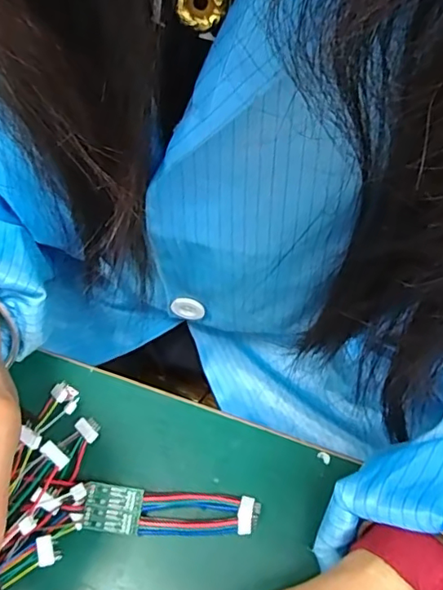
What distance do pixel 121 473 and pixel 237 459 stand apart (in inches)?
2.25

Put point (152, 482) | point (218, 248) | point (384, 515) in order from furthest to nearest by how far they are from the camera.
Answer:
point (152, 482), point (218, 248), point (384, 515)

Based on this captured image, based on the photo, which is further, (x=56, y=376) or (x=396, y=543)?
(x=56, y=376)

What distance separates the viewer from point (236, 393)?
14.18 inches

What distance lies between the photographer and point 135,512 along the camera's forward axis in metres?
0.253

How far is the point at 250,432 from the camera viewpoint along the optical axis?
28.1 centimetres

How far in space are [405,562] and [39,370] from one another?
193 millimetres

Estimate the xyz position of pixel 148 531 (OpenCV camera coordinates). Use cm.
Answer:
(-3.5, 10.9, 25.8)

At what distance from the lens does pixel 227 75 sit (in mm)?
169

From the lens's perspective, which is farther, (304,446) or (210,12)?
(304,446)

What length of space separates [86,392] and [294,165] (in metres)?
0.164

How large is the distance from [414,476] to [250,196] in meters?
0.124

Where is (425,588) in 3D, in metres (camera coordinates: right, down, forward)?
(0.071, 0.102, 0.199)

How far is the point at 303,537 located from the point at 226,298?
0.384ft

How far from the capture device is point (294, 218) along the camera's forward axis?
8.70 inches

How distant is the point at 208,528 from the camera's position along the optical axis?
25.7cm

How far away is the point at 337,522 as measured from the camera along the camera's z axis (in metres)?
0.228

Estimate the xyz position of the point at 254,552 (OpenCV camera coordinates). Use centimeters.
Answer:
(1.4, 11.5, 25.3)

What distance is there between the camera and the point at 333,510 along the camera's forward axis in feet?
0.751

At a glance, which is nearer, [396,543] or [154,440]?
[396,543]

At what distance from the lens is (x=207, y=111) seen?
178 millimetres

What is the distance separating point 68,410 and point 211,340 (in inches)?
4.36

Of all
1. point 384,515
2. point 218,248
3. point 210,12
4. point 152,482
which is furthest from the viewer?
point 152,482
